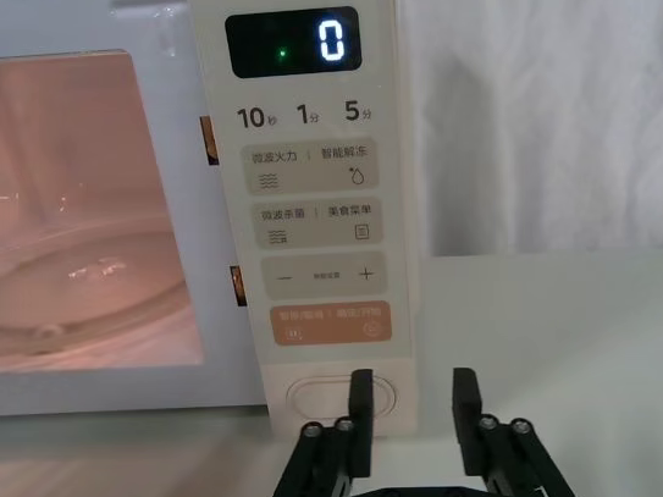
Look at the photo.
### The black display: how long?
51 mm.

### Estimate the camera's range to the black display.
189 mm.

